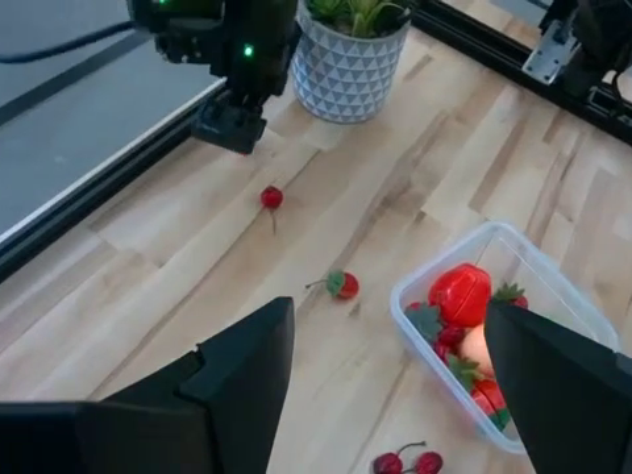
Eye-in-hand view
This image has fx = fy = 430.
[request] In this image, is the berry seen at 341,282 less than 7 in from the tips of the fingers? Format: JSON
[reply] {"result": false}
